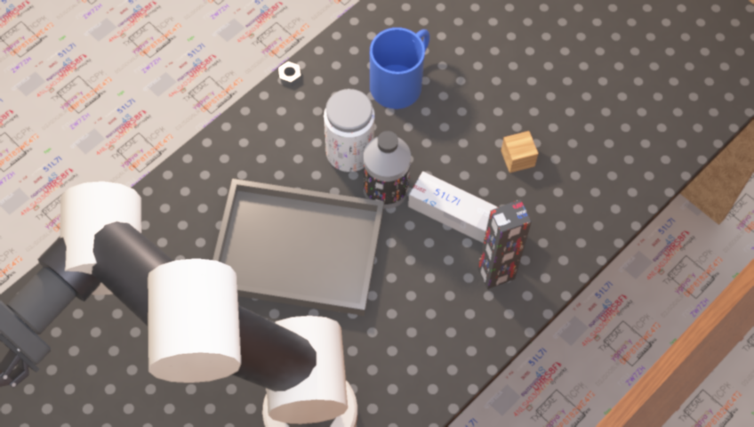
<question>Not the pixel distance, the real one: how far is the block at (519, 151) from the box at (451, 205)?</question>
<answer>0.14 metres</answer>
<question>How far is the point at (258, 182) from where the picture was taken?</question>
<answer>1.88 metres</answer>
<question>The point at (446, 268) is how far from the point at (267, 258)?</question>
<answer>0.27 metres</answer>
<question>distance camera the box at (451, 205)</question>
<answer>1.85 metres</answer>
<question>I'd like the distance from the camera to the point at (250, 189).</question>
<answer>1.88 metres</answer>
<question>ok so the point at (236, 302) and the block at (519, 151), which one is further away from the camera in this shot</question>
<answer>the block at (519, 151)</answer>
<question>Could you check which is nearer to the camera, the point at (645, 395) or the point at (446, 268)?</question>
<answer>the point at (645, 395)</answer>
